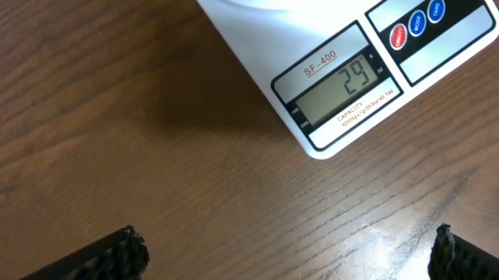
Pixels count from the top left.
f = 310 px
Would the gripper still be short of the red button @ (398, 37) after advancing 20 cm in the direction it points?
No.
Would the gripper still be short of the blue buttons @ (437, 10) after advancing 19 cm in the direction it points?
No.
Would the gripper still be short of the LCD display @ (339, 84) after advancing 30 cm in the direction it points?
No.
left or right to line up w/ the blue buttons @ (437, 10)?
Right.
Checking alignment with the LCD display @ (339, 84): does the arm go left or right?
Right.
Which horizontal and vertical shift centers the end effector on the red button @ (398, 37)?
Right 6.9 cm, up 4.7 cm.
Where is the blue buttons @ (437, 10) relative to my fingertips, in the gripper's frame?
Right 9.3 cm, up 6.3 cm, forward 13.7 cm.
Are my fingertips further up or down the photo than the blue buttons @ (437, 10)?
Down.
